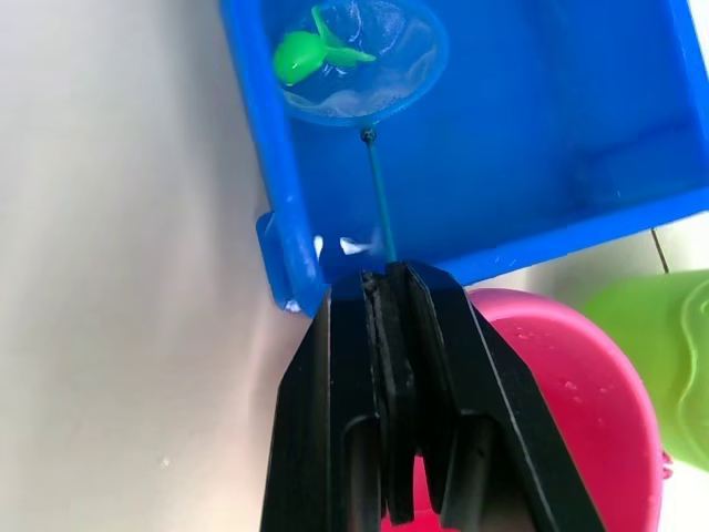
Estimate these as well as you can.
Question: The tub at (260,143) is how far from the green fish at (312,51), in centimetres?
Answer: 6.5 centimeters

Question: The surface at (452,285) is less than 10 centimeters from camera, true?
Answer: Yes

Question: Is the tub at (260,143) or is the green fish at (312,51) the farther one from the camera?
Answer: The green fish

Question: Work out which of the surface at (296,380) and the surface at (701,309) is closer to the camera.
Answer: The surface at (296,380)

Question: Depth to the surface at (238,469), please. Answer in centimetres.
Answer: 19.5 centimeters

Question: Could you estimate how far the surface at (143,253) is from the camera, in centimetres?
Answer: 18.8 centimeters

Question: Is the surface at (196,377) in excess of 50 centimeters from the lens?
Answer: No

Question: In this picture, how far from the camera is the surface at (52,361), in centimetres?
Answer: 17.7 centimeters

